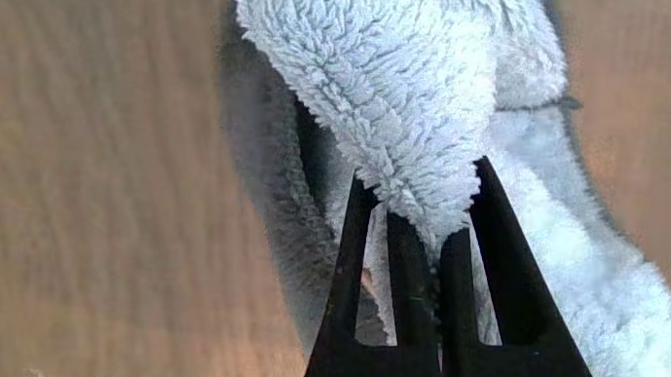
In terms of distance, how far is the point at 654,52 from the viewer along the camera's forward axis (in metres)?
0.24

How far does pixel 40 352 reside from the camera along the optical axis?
1.144 ft

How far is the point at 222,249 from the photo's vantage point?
309 millimetres

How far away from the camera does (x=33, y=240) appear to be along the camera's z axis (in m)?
0.32

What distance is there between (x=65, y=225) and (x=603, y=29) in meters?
0.26

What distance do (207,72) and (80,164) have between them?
77mm

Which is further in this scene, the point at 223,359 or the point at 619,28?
the point at 223,359

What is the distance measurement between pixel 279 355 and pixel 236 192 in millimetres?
93

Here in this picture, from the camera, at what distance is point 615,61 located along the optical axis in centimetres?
24.5

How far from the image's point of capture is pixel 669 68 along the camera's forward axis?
243 millimetres

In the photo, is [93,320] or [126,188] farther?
[93,320]

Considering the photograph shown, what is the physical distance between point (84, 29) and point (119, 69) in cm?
2.1

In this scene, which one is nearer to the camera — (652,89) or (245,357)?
(652,89)

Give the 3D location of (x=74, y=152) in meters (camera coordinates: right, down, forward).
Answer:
(-0.118, -0.016, 0.292)

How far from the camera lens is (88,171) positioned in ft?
0.97

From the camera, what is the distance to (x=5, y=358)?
35.3 cm

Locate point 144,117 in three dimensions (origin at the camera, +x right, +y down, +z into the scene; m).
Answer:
(-0.083, -0.031, 0.282)

